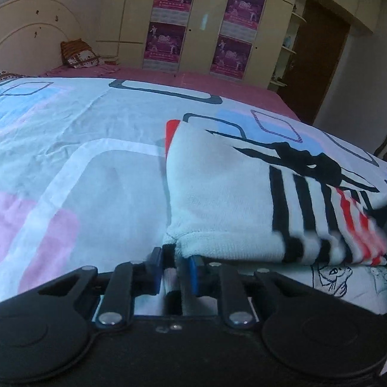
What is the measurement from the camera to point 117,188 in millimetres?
186

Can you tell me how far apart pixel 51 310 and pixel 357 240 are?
26.2 centimetres

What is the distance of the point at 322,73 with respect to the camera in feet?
7.511

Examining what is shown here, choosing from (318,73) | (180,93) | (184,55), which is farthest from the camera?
(318,73)

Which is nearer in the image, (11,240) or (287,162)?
(11,240)

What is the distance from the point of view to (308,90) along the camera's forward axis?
8.191 ft

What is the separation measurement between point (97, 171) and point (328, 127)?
10.774 feet

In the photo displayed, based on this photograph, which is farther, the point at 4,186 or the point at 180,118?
the point at 180,118

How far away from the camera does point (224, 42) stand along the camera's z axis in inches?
73.17

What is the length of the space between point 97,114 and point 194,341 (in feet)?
1.025

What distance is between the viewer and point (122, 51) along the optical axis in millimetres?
1808

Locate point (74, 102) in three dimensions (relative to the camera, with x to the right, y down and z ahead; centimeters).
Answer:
(-19.3, -15.2, 29.8)

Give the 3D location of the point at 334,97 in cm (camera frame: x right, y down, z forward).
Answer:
(205.4, -136.8, 242.4)

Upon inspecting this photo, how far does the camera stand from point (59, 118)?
0.828 feet

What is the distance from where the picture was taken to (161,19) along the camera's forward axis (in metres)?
1.641

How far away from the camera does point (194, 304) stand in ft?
0.405

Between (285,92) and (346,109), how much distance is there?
88.8 cm

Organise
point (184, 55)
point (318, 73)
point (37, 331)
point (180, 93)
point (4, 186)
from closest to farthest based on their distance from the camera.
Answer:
point (37, 331) < point (4, 186) < point (180, 93) < point (184, 55) < point (318, 73)

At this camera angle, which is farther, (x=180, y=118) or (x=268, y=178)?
(x=180, y=118)

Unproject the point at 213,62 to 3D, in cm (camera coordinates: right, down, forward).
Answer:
(23.7, -138.3, 199.6)

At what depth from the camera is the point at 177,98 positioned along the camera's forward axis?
0.386m

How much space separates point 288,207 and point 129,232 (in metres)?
0.145

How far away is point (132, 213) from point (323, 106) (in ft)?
11.290
